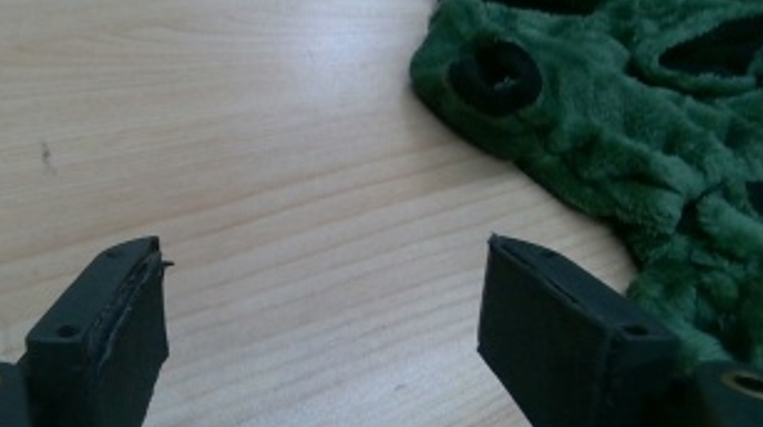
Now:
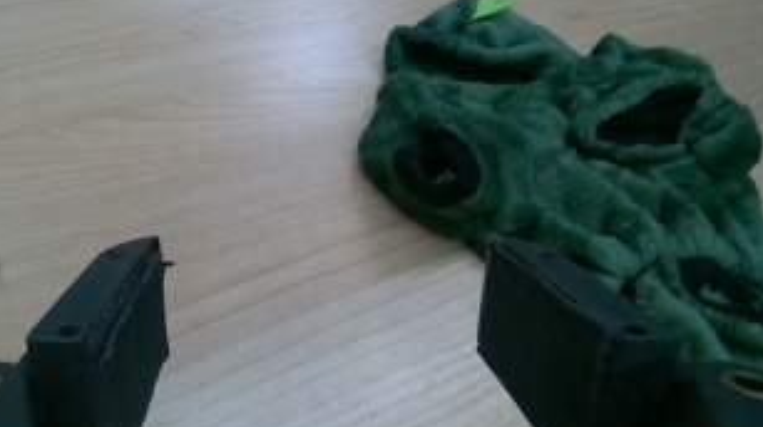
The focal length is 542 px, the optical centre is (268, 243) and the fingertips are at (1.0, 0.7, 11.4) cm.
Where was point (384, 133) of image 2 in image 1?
[437, 52]
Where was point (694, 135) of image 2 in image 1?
out of view
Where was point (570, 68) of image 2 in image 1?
[633, 1]
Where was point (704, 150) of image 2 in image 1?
out of view
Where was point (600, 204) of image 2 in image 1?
[663, 125]
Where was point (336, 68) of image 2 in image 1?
out of view
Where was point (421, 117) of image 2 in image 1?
[478, 35]
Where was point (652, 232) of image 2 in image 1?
[719, 153]
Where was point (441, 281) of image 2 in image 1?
[491, 198]
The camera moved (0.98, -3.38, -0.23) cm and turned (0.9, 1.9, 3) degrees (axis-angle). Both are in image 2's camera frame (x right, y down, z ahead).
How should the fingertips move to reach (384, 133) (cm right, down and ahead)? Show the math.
Same point in image 1: (437, 52)
Lens distortion: small
Corrected for the turn = (437, 52) rotated by (-0.9, -1.9, -3) degrees = (407, 55)
Parallax in y = 55 - 133 = -78 px
Pixels from centre = 55 - 243 = -188 px
Depth = (focal length · move down - pixels from centre · move ahead) / parallax = (542 · (-3.38) - (-188) · (-0.23)) / (-78) = (-1831.96 - 43.24) / (-78) = -1875.2 / (-78) = 24.0 cm
Right of the camera = (x - centre x) · depth / focal length = (384 - 268) · 24.0 / 542 = 5.1 cm
Down from the camera = (y - centre y) · depth / focal length = (133 - 243) · 24.0 / 542 = -4.9 cm
Offset = (right, down, depth) - fingertips = (5.1, -4.9, 24.0) - (1.0, 0.7, 11.4) = (4.1, -5.6, 12.6) cm
Between the fingers? no
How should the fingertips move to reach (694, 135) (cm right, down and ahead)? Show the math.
Same point in image 1: out of view, so can't triangulate
Depth by eye ≈ 23.4 cm
Right of the camera ≈ 18.6 cm
Down from the camera ≈ -4.8 cm
Offset = (right, down, depth) - fingertips = (18.6, -4.8, 23.4) - (1.0, 0.7, 11.4) = (17.6, -5.5, 12.0) cm
Between the fingers? no
